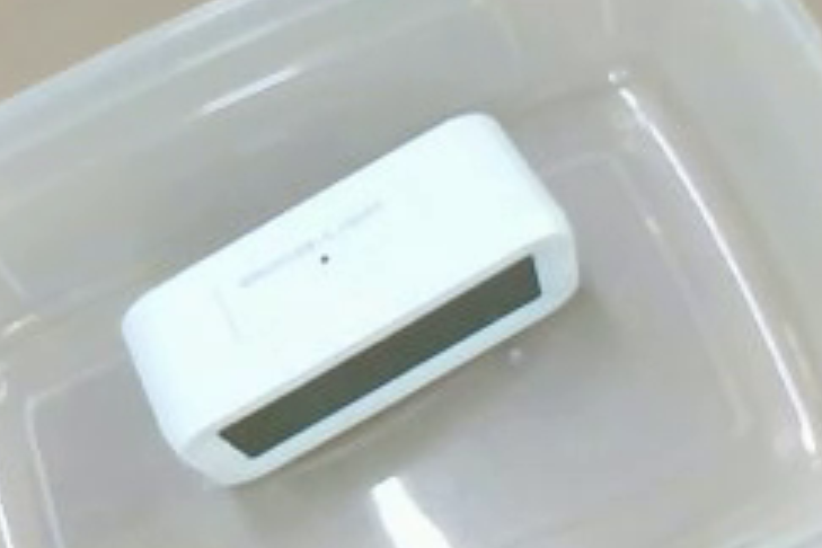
1. The bare clock: how long?
(A) 35.8 cm
(B) 21.8 cm
(C) 13.2 cm
(C)
2. Looking at this photo, what's the depth of the bare clock?
(A) 72.7 cm
(B) 35.1 cm
(C) 312.3 cm
(D) 150.7 cm
(B)
